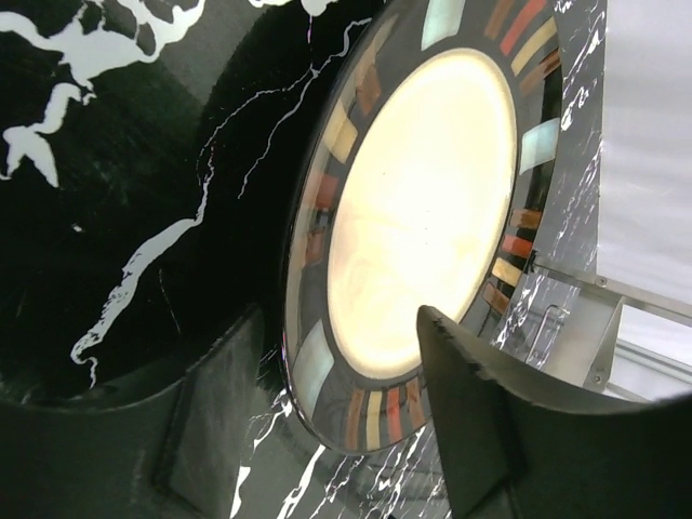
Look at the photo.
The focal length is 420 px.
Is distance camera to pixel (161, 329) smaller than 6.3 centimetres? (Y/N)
N
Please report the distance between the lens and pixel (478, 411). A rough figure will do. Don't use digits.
Eight centimetres
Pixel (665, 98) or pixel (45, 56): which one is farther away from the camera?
Pixel (665, 98)
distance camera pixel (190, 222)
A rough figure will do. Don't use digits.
Twelve centimetres
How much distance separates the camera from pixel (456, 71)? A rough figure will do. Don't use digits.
Eighteen centimetres
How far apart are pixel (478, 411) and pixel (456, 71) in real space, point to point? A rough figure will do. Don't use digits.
Fifteen centimetres
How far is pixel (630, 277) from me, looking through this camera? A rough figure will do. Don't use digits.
Sixty-six centimetres
